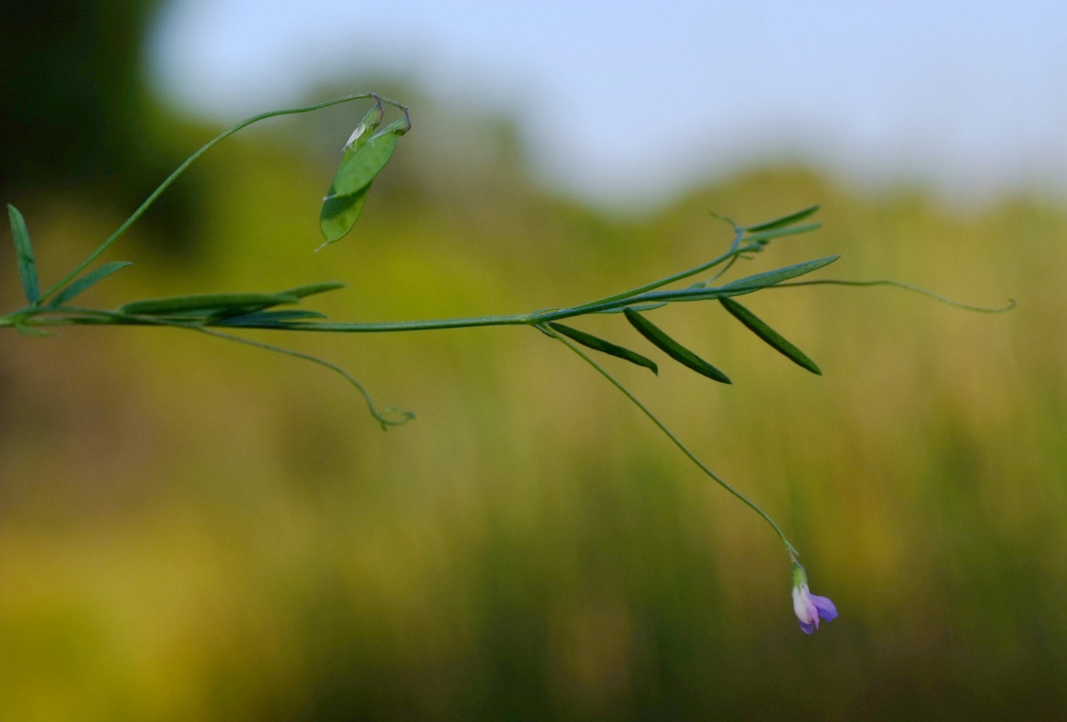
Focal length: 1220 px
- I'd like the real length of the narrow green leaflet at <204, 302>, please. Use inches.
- about 0.5 inches
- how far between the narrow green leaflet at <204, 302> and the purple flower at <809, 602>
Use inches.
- about 2.6 inches
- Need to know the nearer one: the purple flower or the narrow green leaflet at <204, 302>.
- the narrow green leaflet
